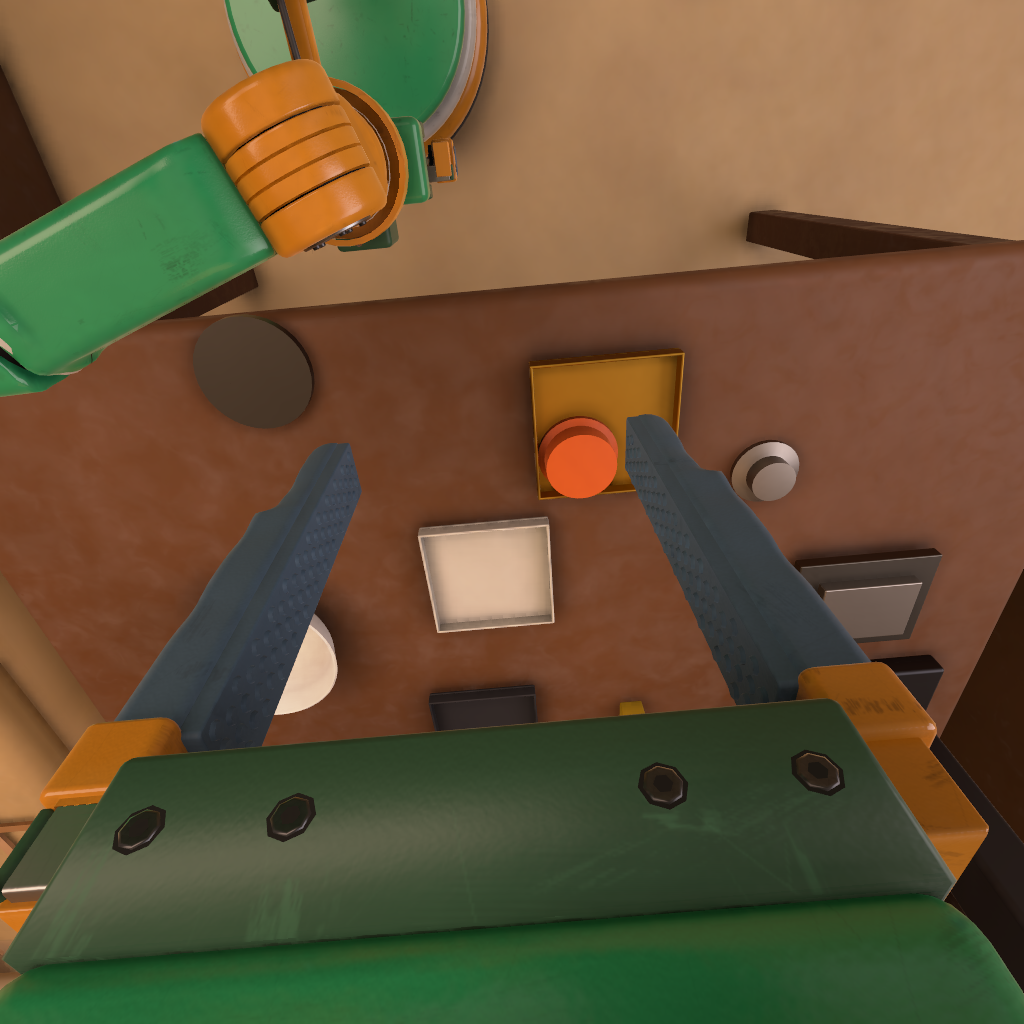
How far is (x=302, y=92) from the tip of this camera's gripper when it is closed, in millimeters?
148

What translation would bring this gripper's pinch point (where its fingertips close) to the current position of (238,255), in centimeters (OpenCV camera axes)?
(-10.0, -8.3, 5.0)

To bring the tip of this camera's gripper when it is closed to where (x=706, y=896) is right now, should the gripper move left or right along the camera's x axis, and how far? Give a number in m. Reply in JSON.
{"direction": "right", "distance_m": 0.023}

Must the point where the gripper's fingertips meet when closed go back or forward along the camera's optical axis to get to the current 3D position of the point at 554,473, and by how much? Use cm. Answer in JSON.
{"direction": "forward", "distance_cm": 37.0}

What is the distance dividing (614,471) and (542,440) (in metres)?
0.076

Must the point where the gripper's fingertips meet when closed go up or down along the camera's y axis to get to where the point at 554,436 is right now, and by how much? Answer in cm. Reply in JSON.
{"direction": "up", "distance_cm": 5.6}

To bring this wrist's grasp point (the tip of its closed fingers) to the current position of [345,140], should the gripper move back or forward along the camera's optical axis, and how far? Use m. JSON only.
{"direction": "forward", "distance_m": 0.041}

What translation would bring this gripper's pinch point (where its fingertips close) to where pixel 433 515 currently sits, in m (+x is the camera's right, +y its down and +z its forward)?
(-0.078, 0.021, 0.437)

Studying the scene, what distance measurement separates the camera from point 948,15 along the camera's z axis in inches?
39.72

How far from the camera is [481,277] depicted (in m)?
1.208

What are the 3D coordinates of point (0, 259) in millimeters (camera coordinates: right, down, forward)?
(-188, -93, 205)

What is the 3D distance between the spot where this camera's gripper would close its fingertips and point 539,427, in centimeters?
38.7

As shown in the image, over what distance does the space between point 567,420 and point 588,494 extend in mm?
75

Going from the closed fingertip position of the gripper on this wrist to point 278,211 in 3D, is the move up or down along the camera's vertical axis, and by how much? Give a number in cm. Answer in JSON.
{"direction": "up", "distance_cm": 9.5}

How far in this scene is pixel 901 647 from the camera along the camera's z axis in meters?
0.736

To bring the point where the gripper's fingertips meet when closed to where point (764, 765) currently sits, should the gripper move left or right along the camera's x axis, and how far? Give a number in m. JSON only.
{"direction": "right", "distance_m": 0.032}

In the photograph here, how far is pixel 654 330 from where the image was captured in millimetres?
510

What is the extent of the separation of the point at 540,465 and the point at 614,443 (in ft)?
0.250

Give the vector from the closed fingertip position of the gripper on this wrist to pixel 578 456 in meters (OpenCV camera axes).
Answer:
(0.069, -0.035, 0.361)

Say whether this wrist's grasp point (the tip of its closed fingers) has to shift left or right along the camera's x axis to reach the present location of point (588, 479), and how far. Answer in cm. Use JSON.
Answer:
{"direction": "right", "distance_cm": 8.1}
